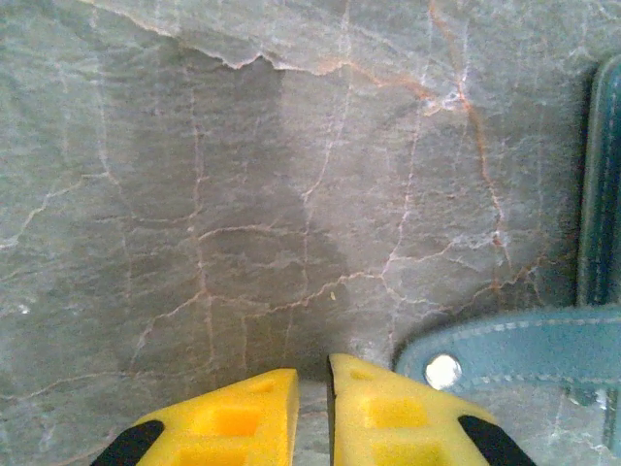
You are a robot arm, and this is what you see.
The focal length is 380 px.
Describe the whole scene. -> A grey stone-look surface with pale and rusty veins fills most of the view. Two yellow gripper fingers with dark parts reach in from the bottom edge. At the right is part of a blue-green, leather-like item with stitching and a strap that has a shiny round snap.
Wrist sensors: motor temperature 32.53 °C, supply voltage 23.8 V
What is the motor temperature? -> 32.53 °C
What's the spatial distance between the grey stone-look table at pixel (244, 194) and pixel (529, 34) in cm? -> 6.9 centimetres
Can you see whether the shiny snap at pixel (443, 371) or pixel (36, 316) is farther from the camera? -> The shiny snap at pixel (443, 371)
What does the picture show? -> Yellow gripper fingers are over a grey, veined stone-look surface, with a blue-green stitched item that has a shiny snap partly in view at the right.
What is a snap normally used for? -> It is used to fasten a flap or strap closed.
Straight-line distance, pixel (404, 230) to the shiny snap at pixel (443, 371) in cm? -> 4.1 centimetres
